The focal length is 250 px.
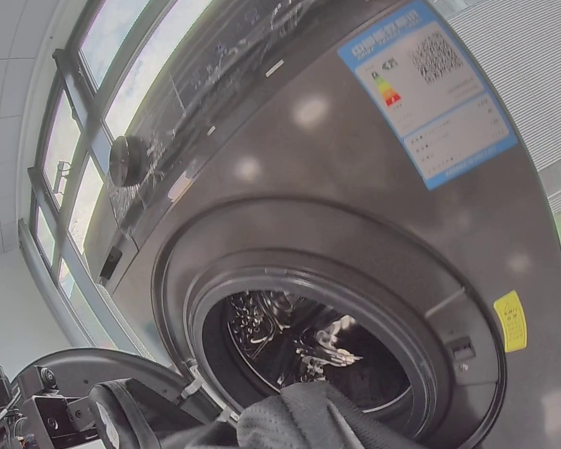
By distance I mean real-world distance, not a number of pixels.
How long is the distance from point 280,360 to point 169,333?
28.8cm

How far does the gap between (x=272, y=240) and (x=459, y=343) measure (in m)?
0.187

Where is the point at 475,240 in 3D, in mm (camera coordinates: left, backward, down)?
(-129, -137, 6)

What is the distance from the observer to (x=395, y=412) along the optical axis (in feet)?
0.869

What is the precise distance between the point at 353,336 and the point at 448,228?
1.656 ft

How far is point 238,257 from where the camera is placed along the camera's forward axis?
24.7 centimetres

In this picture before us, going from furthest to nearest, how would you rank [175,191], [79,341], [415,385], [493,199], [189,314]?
[79,341] → [189,314] → [175,191] → [415,385] → [493,199]

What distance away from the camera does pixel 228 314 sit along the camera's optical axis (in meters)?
0.366

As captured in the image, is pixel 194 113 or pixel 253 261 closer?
pixel 194 113

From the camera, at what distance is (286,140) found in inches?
7.18

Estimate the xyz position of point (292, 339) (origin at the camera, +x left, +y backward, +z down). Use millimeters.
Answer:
(-30, -620, 306)

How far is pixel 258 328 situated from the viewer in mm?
604

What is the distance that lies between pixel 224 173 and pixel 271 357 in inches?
18.32

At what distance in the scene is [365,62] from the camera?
14.4cm

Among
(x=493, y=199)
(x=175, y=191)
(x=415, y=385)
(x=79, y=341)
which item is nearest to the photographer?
(x=493, y=199)

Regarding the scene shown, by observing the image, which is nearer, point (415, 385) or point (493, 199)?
point (493, 199)

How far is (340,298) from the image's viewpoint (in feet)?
0.649

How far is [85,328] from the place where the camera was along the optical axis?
2.419 m

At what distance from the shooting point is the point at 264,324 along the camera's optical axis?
624 millimetres

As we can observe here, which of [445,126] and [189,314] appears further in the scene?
[189,314]

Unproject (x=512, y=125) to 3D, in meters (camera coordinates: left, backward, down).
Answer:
(-0.137, -0.112, -0.067)

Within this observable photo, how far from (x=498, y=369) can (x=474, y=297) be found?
81 millimetres

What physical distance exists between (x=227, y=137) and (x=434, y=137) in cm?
15.3
